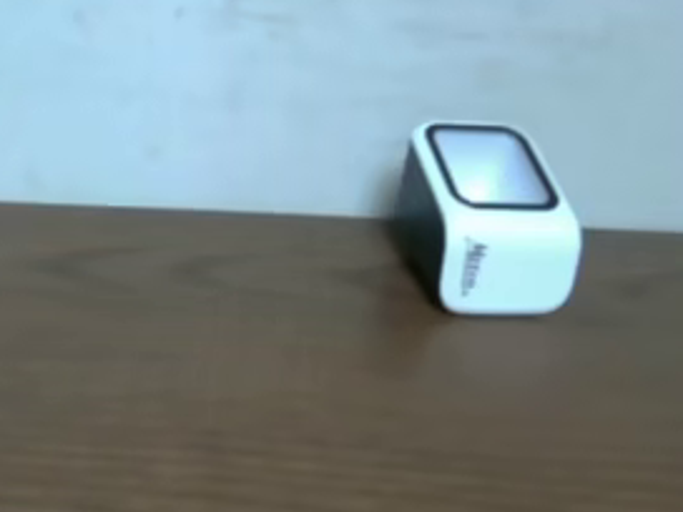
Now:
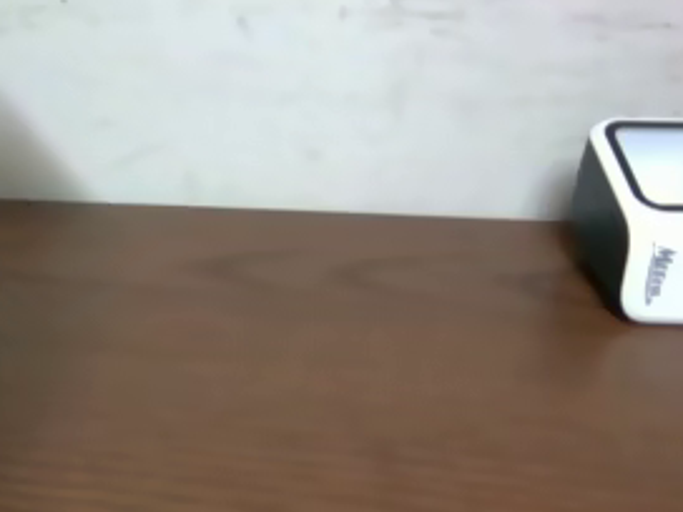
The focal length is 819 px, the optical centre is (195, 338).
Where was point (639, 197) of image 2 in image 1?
[455, 195]
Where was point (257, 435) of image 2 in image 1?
[89, 433]
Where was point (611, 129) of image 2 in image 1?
[431, 131]
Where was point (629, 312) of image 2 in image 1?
[447, 304]
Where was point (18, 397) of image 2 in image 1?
out of view
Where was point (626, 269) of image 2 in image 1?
[444, 263]
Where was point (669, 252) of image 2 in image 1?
[481, 247]
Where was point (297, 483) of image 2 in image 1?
[127, 479]
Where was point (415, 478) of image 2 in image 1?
[244, 469]
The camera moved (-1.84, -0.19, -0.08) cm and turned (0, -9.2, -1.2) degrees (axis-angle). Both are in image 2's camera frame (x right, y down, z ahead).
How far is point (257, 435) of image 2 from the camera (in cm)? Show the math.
In image 1: (89, 433)
Lens distortion: small
Corrected for the turn = (89, 433) rotated by (0, 9.2, 1.2) degrees = (219, 431)
Parallax in x = 219 − 257 = -38 px
Pixels from centre = 219 − 195 = 24 px
Depth = (focal length × move right − pixels from centre × move ahead) / parallax = (819 × (-1.84) − 24 × (-0.08)) / (-38) = (-1506.96 − (-1.92)) / (-38) = -1505.04 / (-38) = 39.6 cm
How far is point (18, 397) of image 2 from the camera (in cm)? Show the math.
In image 1: out of view, so can't triangulate
Depth by eye ≈ 41.9 cm
